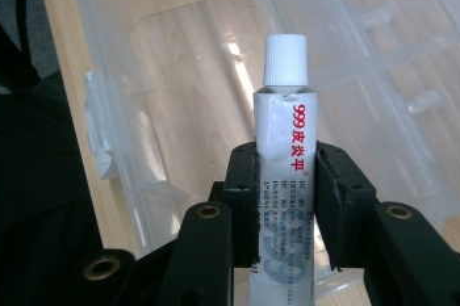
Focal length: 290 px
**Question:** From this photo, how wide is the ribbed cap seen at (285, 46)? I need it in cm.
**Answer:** 1.4

